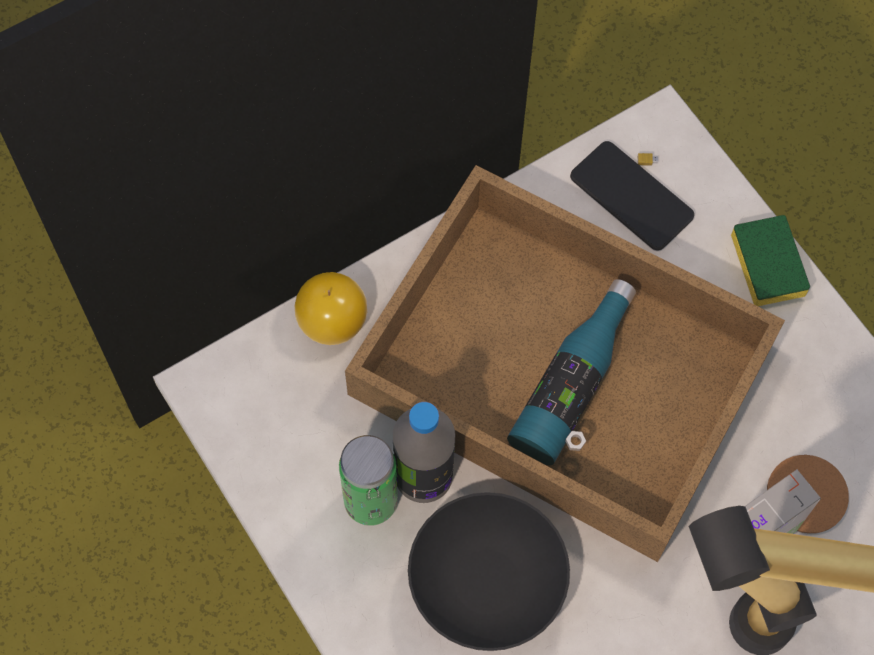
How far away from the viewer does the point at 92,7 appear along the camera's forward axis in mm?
1781

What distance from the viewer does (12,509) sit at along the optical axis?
2728 millimetres

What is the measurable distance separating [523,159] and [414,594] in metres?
1.385

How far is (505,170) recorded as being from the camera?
2.771m

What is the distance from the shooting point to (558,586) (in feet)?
5.835

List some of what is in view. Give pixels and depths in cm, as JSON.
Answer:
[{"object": "nut", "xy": [577, 435], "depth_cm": 183.7}, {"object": "plug", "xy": [646, 159], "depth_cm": 202.0}]

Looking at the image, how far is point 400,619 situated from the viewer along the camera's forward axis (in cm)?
179.9

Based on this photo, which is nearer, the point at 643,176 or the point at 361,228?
the point at 643,176

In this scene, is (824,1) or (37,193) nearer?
(37,193)

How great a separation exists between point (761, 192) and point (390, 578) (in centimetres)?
142.0

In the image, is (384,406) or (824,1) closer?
(384,406)

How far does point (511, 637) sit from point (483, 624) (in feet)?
0.135

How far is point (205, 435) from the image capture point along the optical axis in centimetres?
188.2

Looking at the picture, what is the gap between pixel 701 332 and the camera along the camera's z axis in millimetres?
1935

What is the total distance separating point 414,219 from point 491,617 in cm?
105.5

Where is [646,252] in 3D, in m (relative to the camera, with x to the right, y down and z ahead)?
(0.241, -0.087, 1.895)

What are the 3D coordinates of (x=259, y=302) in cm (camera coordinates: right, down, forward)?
(-28.4, -4.0, 264.4)

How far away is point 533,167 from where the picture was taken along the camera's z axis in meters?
2.023
